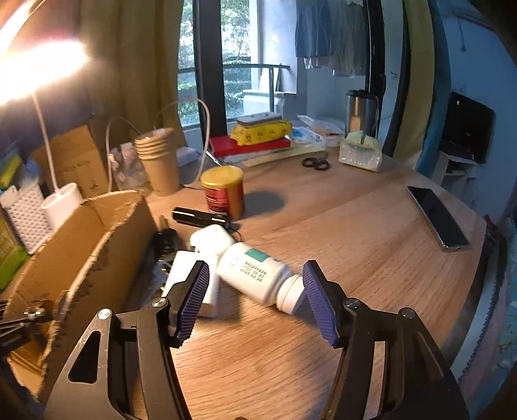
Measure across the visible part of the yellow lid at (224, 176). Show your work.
Physical size ≈ 5.7 cm
Opposite edges: (200, 179), (243, 174)
Apparent size = √((243 - 200)² + (179 - 174)²) = 43 px
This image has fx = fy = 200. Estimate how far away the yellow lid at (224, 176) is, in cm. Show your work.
Distance = focal length × physical size / apparent size = 200 × 5.7 / 43 = 26.5 cm
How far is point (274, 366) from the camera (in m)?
0.125
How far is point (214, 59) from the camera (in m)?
0.445
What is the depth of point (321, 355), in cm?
12.8
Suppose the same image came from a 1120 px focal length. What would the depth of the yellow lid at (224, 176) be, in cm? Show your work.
Distance = focal length × physical size / apparent size = 1120 × 5.7 / 43 = 148.5 cm
